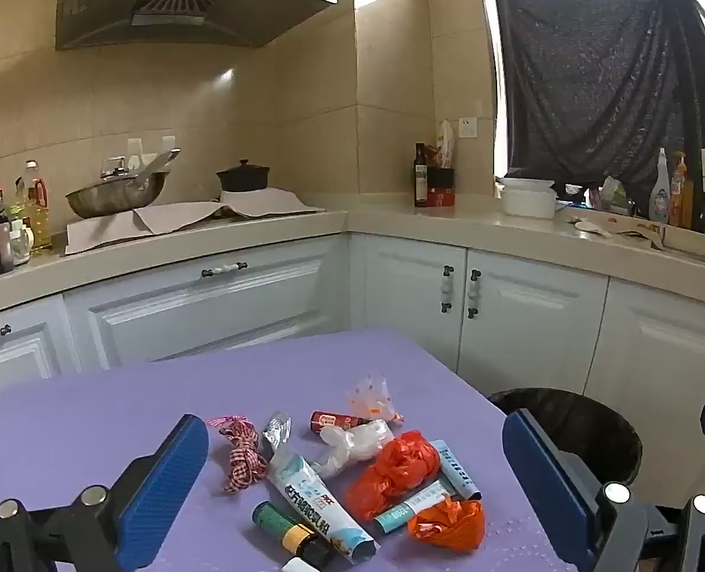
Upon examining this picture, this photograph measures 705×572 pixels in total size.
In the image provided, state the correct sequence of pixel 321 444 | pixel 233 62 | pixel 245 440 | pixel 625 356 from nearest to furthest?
pixel 245 440, pixel 321 444, pixel 625 356, pixel 233 62

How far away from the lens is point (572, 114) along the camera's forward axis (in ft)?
3.369

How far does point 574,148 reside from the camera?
3.432 feet

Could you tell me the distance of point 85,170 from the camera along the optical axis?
95.2 cm

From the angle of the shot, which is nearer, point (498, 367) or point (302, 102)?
point (498, 367)

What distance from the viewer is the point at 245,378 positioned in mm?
474

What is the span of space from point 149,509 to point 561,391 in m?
0.629

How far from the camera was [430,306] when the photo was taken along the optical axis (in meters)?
0.923

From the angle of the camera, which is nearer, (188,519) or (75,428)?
(188,519)

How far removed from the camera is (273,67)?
1353 millimetres

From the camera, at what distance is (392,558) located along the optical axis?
0.209m

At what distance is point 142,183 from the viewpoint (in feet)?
2.562

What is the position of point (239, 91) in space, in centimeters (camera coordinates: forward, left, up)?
(128.7, 46.0, 80.8)

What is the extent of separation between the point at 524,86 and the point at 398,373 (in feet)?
4.146

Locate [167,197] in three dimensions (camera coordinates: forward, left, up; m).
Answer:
(1.187, 0.679, 0.339)

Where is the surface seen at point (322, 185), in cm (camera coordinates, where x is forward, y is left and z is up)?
(129.4, 10.9, 37.0)

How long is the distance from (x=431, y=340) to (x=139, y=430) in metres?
0.750

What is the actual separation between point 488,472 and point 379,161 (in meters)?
1.093

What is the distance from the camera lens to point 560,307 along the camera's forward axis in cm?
66.7

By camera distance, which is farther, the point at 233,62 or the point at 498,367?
the point at 233,62

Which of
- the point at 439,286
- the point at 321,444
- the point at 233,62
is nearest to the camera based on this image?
the point at 321,444

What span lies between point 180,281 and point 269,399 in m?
0.471

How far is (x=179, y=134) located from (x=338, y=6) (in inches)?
29.87
